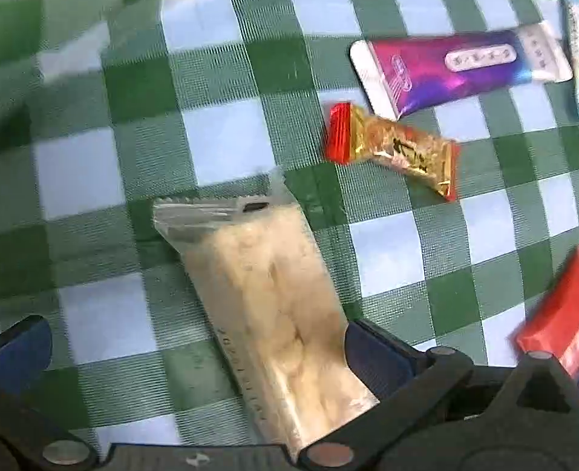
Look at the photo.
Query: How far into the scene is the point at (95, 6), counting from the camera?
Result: approx. 5.2 in
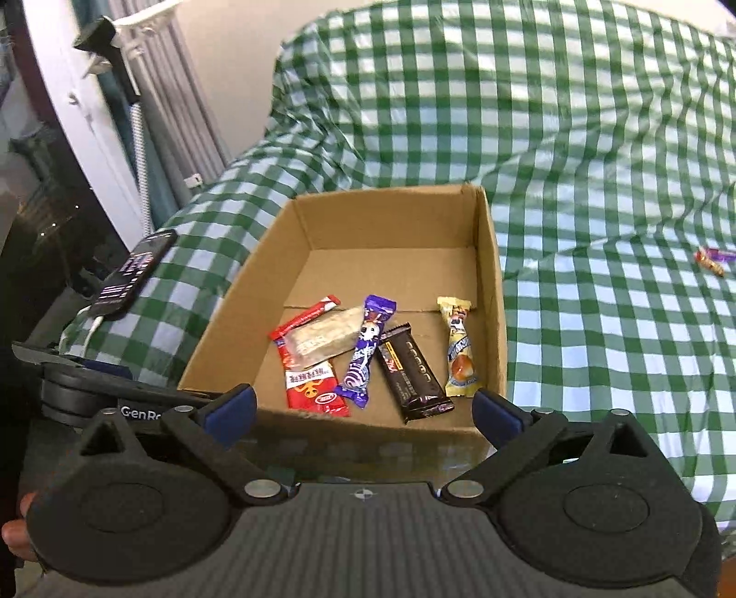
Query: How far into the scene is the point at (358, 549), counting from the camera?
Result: approx. 1.7 in
